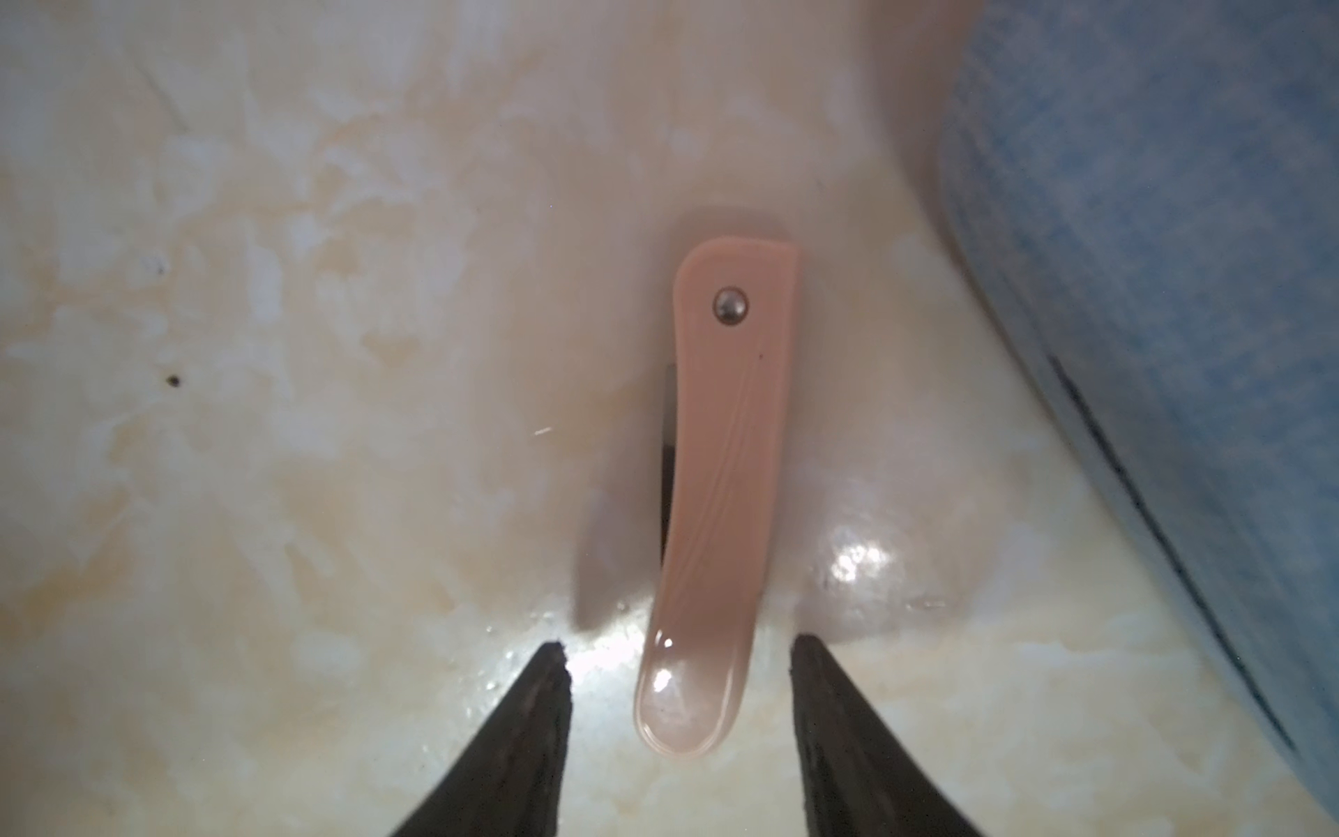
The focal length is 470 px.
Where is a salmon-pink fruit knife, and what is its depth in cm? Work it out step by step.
Location: (736, 283)
Edges: (692, 756), (740, 238)
Apparent size = sqrt((740 - 692)**2 + (756 - 238)**2) = 520 px
True size ~ 10.0 cm
Distance from the camera = focal length * true size / apparent size = 470 * 10.0 / 520 = 9.0 cm
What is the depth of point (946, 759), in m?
0.108
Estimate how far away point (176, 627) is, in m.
0.115
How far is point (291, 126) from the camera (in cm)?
8.9
